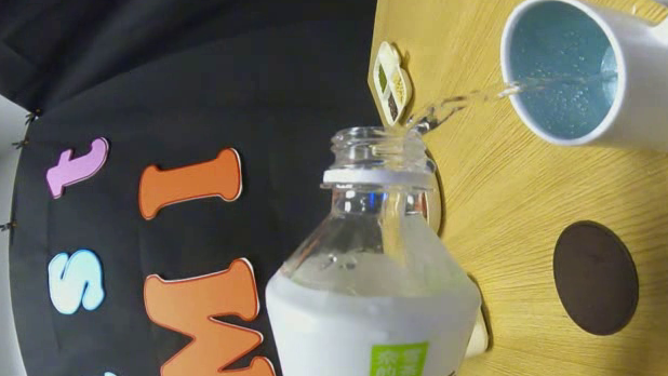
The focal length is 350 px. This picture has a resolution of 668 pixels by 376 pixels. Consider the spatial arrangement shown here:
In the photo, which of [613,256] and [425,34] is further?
[425,34]

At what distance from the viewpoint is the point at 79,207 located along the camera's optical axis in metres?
0.88

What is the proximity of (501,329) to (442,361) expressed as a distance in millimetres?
403

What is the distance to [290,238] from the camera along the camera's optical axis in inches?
30.65

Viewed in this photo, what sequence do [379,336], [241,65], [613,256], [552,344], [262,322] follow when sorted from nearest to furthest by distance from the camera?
[379,336]
[613,256]
[552,344]
[262,322]
[241,65]

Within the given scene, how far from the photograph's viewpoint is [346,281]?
0.262 ft

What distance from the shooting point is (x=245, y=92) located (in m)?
0.96

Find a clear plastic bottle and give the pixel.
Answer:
(372,339)

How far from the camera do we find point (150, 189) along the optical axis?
2.839 feet

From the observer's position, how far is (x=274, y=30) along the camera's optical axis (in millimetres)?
1056

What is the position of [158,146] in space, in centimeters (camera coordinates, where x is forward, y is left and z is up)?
(91.9, 49.2, 16.0)

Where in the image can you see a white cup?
(613, 76)

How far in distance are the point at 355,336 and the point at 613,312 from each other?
0.28 meters

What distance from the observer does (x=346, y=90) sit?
36.97 inches

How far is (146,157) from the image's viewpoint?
0.91 metres

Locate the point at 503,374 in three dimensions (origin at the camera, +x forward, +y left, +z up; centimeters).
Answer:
(38.6, -23.7, -28.7)

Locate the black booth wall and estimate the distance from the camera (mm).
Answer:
(183, 82), 1005 mm

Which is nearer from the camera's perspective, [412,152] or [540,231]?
[412,152]

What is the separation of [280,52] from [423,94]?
0.64 meters

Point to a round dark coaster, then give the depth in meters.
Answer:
(595, 278), 0.235 meters

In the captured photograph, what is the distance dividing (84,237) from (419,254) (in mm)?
1060
